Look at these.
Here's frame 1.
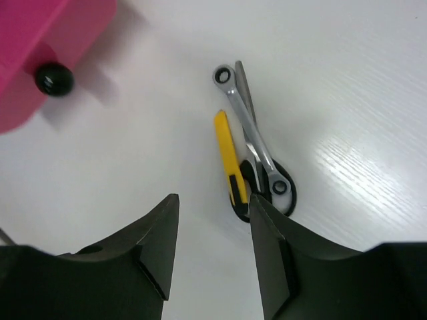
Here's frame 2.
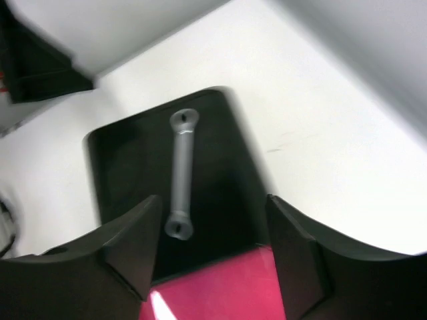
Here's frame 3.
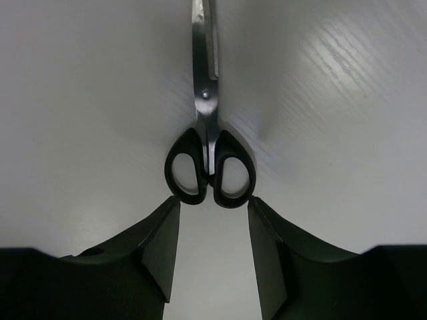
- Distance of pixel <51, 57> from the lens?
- 154 mm.
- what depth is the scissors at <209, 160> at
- 171 mm.
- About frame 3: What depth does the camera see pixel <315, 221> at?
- 198 mm.
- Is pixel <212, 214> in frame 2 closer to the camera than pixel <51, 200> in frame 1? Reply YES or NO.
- YES.
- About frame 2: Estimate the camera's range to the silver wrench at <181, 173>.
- 280 mm.
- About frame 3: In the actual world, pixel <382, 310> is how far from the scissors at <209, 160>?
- 140 mm.
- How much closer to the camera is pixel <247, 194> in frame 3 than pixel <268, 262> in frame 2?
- 102 mm.
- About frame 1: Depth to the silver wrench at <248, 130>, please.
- 250 mm.
